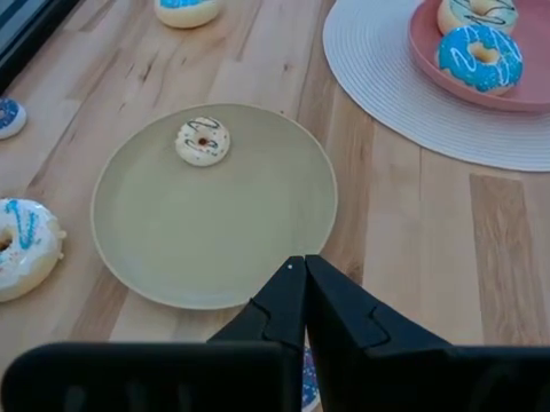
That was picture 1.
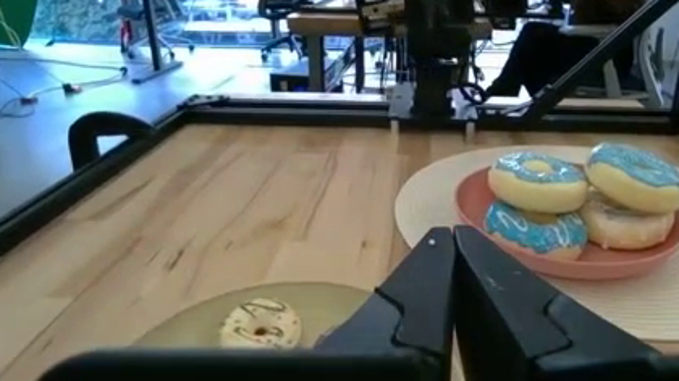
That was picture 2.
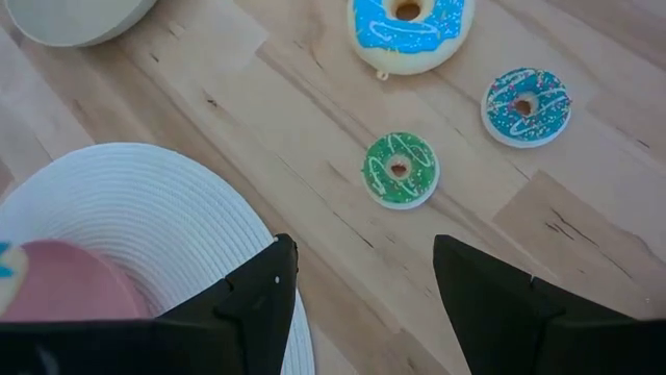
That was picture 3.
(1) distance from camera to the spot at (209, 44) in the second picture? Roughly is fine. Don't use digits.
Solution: four thousand five hundred ninety-two millimetres
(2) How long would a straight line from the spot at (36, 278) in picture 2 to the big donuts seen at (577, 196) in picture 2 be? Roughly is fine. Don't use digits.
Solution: four hundred thirty-two millimetres
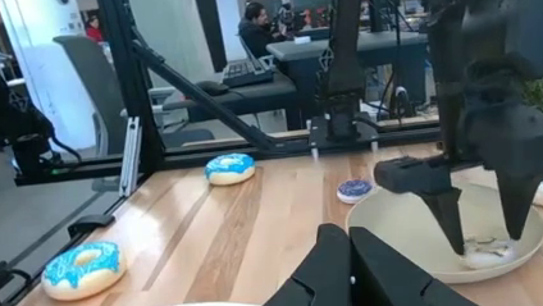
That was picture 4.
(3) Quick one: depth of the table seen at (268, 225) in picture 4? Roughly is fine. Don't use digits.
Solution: five hundred twenty-four millimetres
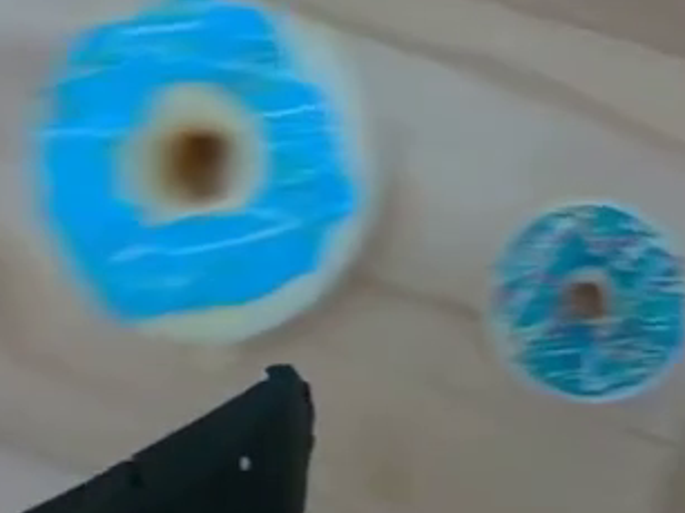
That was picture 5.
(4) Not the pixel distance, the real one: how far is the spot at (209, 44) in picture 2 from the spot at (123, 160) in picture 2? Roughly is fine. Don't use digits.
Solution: four thousand two hundred twelve millimetres
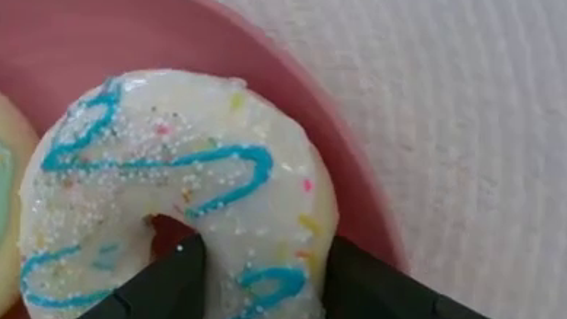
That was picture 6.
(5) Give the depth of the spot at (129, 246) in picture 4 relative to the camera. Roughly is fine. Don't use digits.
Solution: five hundred thirty-three millimetres
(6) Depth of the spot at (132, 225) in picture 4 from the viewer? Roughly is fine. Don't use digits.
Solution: five hundred ninety-two millimetres
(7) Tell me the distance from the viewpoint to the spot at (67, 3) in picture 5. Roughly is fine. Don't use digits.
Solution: two hundred ten millimetres
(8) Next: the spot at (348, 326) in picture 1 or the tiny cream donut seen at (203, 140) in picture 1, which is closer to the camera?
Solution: the spot at (348, 326) in picture 1
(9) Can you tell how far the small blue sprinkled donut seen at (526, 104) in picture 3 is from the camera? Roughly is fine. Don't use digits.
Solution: two hundred one millimetres
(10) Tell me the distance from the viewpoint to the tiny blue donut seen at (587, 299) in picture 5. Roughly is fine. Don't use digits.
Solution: one hundred sixty-four millimetres
